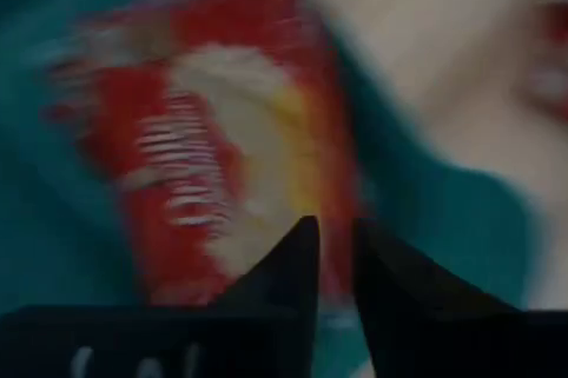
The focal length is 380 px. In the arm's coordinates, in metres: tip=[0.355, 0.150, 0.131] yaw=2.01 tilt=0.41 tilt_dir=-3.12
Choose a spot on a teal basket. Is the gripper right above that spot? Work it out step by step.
Teal basket: at (7, 206)
Where the gripper would land: (284, 205)
Error right in the image ≈ -0.141 m
Error up in the image ≈ 0.002 m
Image right, in the arm's axes = (cos(yaw), sin(yaw)) = (cos(2.01), sin(2.01)) = (-0.425, 0.905)
Image up, in the arm's axes = (-sin(yaw), cos(yaw)) = (-0.905, -0.425)
Move = error right × image right + error up × image up = -0.141 × (-0.425, 0.905) + 0.002 × (-0.905, -0.425) = (0.058, -0.128) m
Goal = tip + move = (0.355, 0.150) + (0.058, -0.128) = (0.413, 0.022) m
Distance to move = √(0.058² + (-0.128)²) = 0.141 m
Lined up (within 0.02 m)? 0.141 ≥ 0.02, so no
